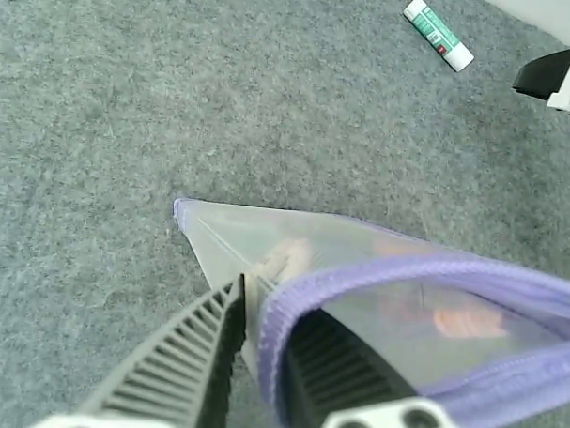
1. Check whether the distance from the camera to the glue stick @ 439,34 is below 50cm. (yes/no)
Yes
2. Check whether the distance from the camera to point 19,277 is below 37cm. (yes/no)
Yes
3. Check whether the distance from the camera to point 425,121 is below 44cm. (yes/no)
Yes
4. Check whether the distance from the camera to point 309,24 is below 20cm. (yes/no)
No
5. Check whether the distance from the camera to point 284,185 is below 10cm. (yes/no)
No
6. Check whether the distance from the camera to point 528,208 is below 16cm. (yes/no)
No
